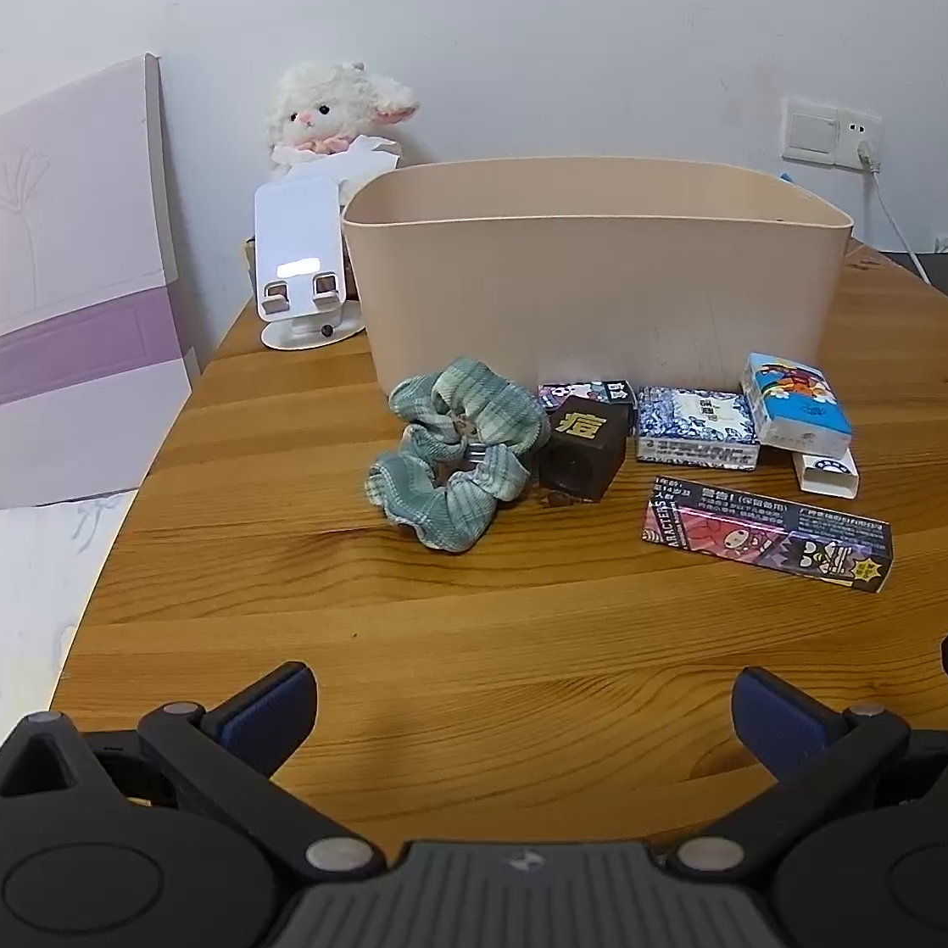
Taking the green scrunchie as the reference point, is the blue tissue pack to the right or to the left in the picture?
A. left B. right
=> B.
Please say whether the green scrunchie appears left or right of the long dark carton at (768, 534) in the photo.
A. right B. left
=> B.
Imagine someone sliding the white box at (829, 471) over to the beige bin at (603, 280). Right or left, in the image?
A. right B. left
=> B.
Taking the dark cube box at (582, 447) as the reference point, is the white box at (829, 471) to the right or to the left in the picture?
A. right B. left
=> A.
